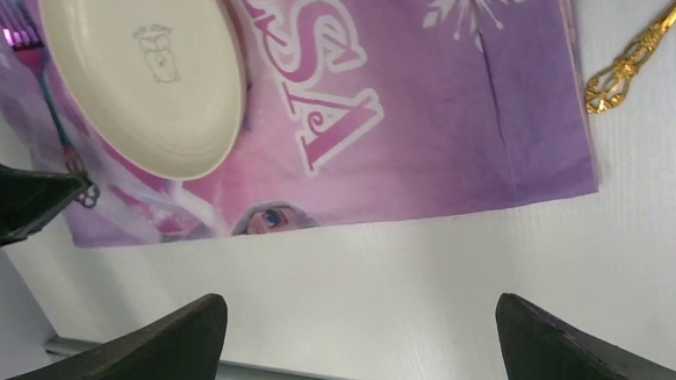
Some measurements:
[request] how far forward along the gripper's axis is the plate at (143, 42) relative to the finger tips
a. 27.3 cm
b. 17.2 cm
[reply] a
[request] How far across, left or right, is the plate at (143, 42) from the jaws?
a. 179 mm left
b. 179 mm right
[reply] a
